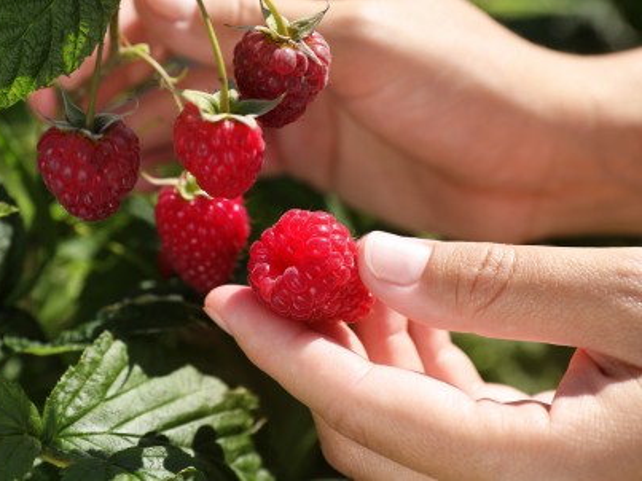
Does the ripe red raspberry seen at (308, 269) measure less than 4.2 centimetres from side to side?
Yep

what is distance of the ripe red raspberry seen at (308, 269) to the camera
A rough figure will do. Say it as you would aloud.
Twenty-eight centimetres

